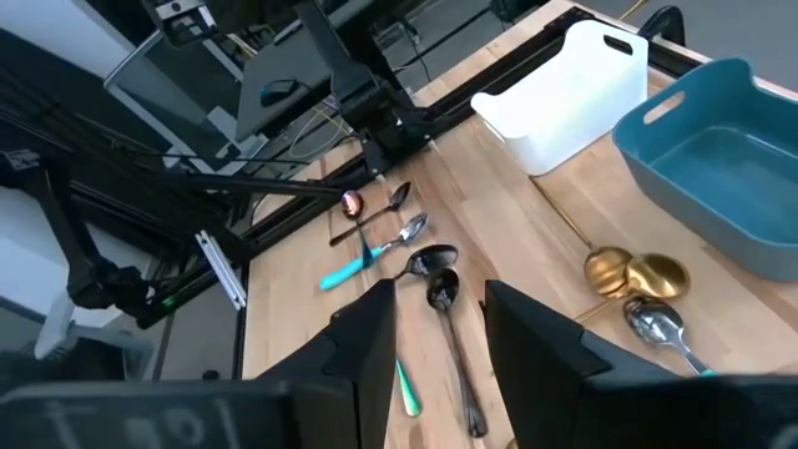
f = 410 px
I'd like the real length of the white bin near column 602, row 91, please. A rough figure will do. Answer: 20 centimeters
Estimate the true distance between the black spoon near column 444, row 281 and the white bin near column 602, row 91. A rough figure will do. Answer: 29 centimeters
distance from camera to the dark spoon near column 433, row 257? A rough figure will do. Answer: 54 centimeters
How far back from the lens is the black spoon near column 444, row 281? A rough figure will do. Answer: 50 centimeters
